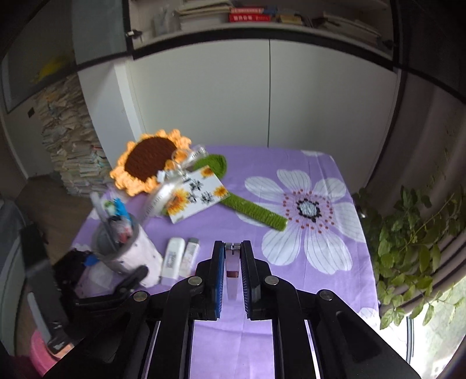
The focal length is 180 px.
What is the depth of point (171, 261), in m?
0.24
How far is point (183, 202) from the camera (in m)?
0.30
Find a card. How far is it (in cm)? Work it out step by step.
Pixel: (203, 190)
Endpoints: (166, 207), (219, 179)
Apparent size = √((219 - 166)² + (207 - 179)²) = 60 px
Real size ≈ 10.8 cm
Depth = focal length · real size / apparent size = 180 · 10.8 / 60 = 32.4 cm
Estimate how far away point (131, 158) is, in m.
0.35
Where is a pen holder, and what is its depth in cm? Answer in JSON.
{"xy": [138, 252], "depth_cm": 18.1}
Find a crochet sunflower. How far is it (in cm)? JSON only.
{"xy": [138, 166], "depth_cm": 33.9}
